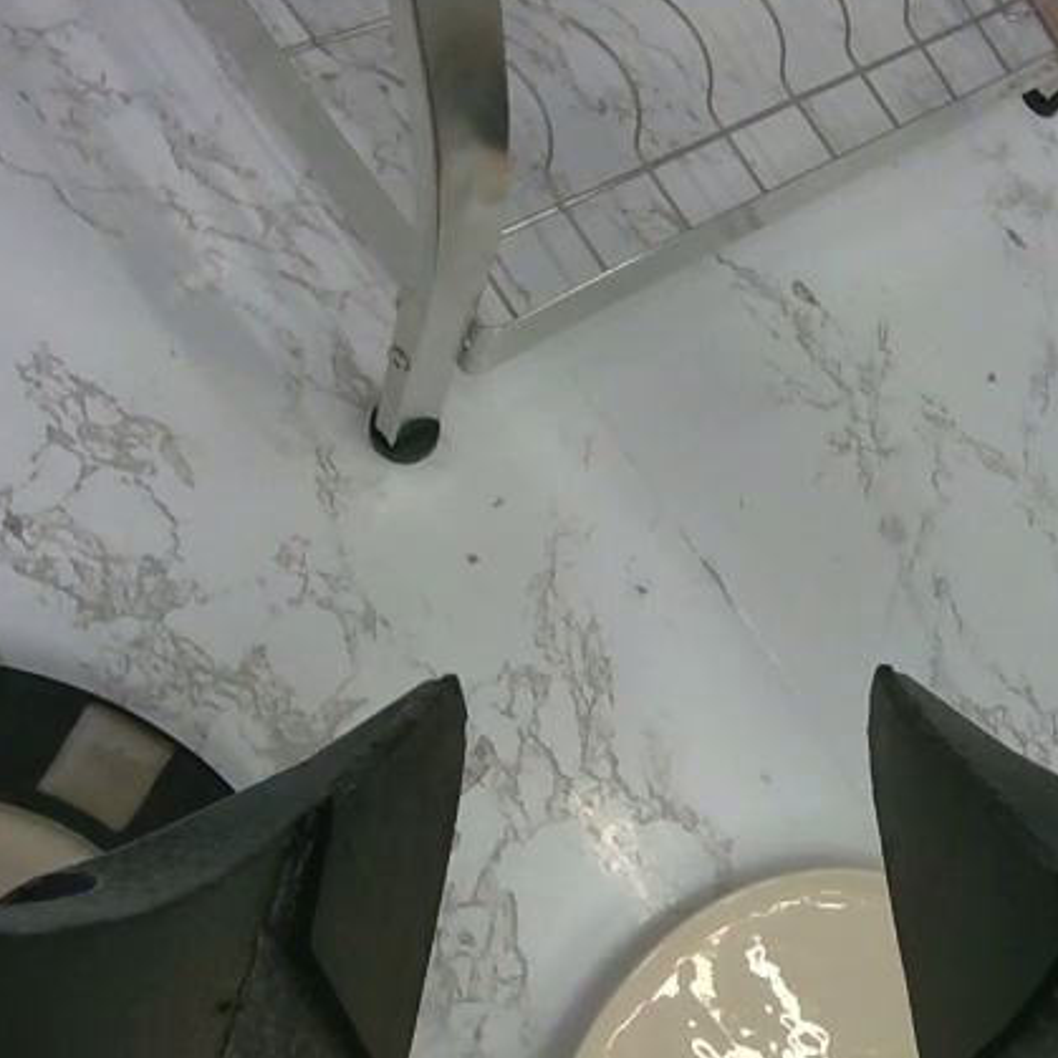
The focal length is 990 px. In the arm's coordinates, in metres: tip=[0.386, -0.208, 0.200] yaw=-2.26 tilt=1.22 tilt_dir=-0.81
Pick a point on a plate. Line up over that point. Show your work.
Plate: at (751, 1054)
Spot straight below the gripper: (480, 811)
Gap right in the picture ≈ 0.094 m
Gap up in the picture ≈ -0.076 m
Picture right, in the arm's axes = (cos(yaw), sin(yaw)) = (cos(-2.26), sin(-2.26)) = (-0.636, -0.772)
Picture up, in the arm's axes = (-sin(yaw), cos(yaw)) = (0.772, -0.636)
Move = gap right × picture right + gap up × picture up = 0.094 × (-0.636, -0.772) + (-0.076) × (0.772, -0.636) = (-0.118, -0.024) m
Goal = tip + move = (0.386, -0.208) + (-0.118, -0.024) = (0.268, -0.232) m
Length of the move = √((-0.118)² + (-0.024)²) = 0.120 m
Lined up before moving (within 0.02 m)? 0.120 ≥ 0.02, so no
